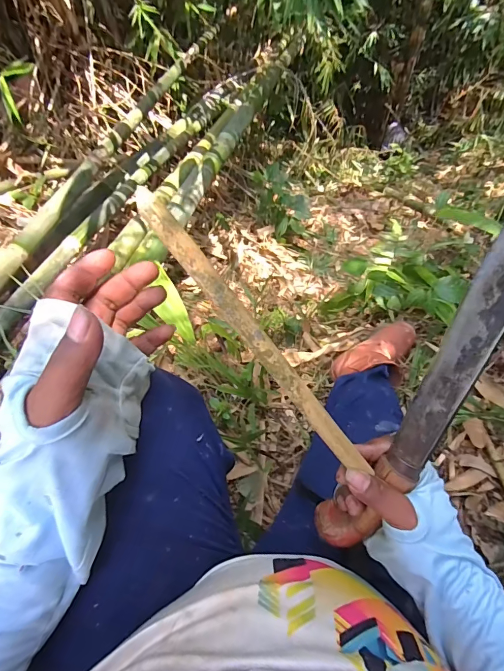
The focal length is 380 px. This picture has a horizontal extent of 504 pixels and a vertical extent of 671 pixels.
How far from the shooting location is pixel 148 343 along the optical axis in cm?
30.1

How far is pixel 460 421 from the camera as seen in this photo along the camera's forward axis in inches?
31.48

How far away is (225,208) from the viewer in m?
2.461

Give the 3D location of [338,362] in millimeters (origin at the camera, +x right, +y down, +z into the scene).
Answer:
(234, 72, 1039)

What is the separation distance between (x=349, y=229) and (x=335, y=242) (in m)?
0.236

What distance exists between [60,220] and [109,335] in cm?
122.9

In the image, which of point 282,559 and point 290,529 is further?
point 290,529

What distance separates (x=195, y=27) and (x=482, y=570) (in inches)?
112.66

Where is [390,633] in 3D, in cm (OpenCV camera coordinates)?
(9.8, 21.0, 27.0)

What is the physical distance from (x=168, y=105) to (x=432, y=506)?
108.32 inches

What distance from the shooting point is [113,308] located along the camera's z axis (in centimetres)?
27.8

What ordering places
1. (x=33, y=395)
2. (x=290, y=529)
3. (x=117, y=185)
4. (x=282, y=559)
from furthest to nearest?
(x=117, y=185) > (x=290, y=529) > (x=282, y=559) > (x=33, y=395)

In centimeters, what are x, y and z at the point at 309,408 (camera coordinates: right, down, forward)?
(4.4, 5.7, 29.6)

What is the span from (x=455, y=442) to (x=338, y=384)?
25.7 cm

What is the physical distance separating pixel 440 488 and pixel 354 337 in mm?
805

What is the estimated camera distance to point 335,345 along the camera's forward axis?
1.038 meters

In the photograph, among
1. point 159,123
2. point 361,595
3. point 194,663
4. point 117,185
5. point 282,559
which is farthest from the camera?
point 159,123

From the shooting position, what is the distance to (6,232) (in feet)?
4.417

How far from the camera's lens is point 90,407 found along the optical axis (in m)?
0.210

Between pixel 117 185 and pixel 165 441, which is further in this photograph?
pixel 117 185

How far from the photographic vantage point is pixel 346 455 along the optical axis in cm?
31.5

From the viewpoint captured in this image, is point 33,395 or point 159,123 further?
point 159,123

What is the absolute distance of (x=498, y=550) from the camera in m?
0.617
